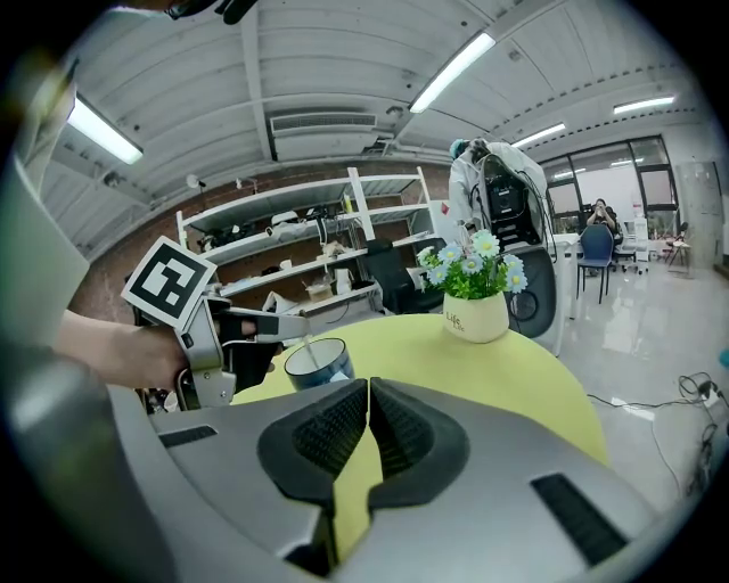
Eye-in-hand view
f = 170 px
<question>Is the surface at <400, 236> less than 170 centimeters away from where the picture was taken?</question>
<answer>no</answer>
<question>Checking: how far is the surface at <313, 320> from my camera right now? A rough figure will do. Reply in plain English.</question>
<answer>The surface at <313, 320> has a depth from the camera of 253 centimeters.</answer>
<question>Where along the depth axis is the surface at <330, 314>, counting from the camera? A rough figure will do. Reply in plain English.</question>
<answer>From the lens, the surface at <330, 314> is about 262 centimeters away.</answer>
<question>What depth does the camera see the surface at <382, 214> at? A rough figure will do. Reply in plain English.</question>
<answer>The z-distance from the camera to the surface at <382, 214> is 219 centimeters.</answer>
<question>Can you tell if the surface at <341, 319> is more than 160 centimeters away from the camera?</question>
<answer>yes</answer>
